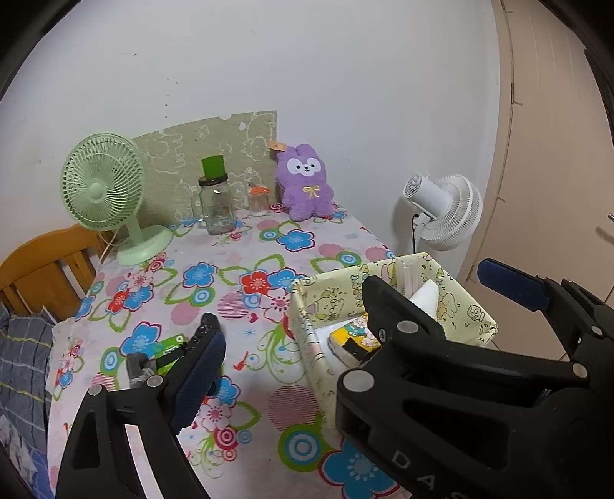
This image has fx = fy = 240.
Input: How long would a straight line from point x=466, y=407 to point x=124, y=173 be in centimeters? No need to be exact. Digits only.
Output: 53
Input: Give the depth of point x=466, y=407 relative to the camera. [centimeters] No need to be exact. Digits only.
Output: 4
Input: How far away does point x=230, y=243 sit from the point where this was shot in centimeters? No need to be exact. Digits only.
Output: 52
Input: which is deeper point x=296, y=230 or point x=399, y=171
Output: point x=399, y=171
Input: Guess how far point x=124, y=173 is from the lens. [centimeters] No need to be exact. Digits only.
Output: 34
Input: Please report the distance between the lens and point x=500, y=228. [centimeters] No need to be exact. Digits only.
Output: 89
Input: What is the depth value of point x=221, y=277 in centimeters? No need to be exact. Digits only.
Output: 41
